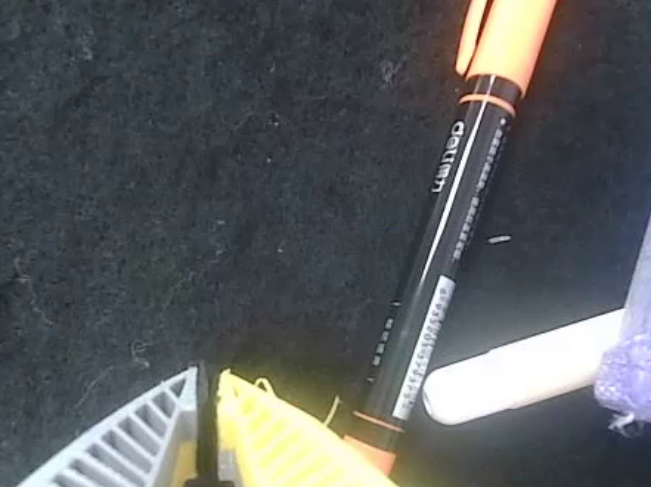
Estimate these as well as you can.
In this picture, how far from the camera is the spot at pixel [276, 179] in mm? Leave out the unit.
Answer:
144
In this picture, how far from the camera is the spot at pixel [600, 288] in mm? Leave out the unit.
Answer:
147
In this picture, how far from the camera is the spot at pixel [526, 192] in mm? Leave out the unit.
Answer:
148
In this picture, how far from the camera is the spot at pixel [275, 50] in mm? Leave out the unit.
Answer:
148
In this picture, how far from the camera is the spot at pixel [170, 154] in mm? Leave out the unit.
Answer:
143
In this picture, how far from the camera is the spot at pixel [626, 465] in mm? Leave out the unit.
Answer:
143
